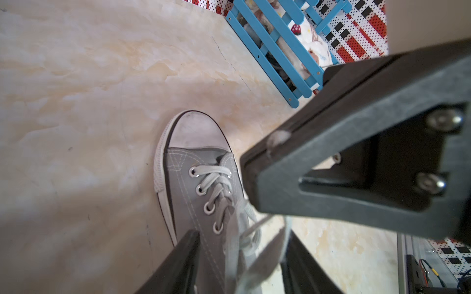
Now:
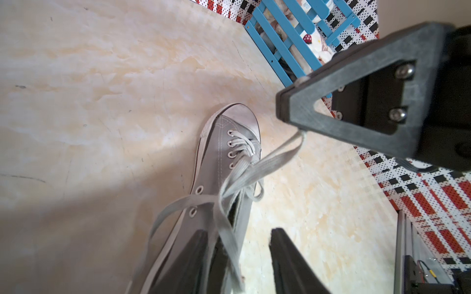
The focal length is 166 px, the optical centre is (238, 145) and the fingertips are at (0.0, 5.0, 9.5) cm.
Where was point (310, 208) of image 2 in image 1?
[308, 228]
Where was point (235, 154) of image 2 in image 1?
[213, 205]
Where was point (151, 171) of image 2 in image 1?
[102, 231]
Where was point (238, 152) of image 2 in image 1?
[215, 199]
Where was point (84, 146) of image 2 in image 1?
out of view
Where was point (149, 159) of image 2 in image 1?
[99, 214]
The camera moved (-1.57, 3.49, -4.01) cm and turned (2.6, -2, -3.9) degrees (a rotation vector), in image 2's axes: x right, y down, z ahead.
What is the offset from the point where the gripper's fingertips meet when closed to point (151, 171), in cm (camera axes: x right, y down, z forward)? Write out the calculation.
Match in image 1: (102, 231)
Lens distortion: small
With the camera's turn undone = (102, 231) rotated by (-2.6, 2, 3.9) degrees = (103, 229)
Disparity in y = 229 - 171 = 58 px
Pixels from centre = 229 - 145 = 84 px
Depth = (focal length * move down - pixels from centre * move ahead) / disparity = (166 * 3.49 - 84 * (-4.01)) / 58 = (579.34 - (-336.84)) / 58 = 916.18 / 58 = 15.8 cm
Right of the camera = (x - centre x) * depth / focal length = (151 - 238) * 15.8 / 166 = -8.3 cm
Down from the camera = (y - centre y) * depth / focal length = (171 - 145) * 15.8 / 166 = 2.5 cm
From the fingertips = (right, down, depth) - fingertips = (-8.3, 2.5, 15.8) - (0.0, 5.0, 9.5) = (-8.3, -2.5, 6.3) cm
Between the fingers? no
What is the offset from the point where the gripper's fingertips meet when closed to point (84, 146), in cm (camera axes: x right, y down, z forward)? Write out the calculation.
Match in image 1: out of view, so can't triangulate
Depth ≈ 14.4 cm
Right of the camera = (x - centre x) * depth / focal length = (84 - 238) * 14.4 / 166 = -13.4 cm
Down from the camera = (y - centre y) * depth / focal length = (146 - 145) * 14.4 / 166 = 0.1 cm
From the fingertips = (right, down, depth) - fingertips = (-13.4, 0.1, 14.4) - (0.0, 5.0, 9.5) = (-13.4, -4.9, 4.9) cm
Between the fingers? no
